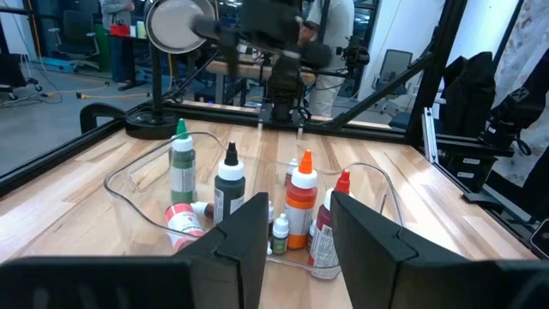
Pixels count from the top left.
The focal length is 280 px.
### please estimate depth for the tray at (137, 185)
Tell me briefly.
Roughly 16.8 inches.

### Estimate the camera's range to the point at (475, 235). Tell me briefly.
16.1 inches or so.

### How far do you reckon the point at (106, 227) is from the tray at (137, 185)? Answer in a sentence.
I'd say 4.1 inches.

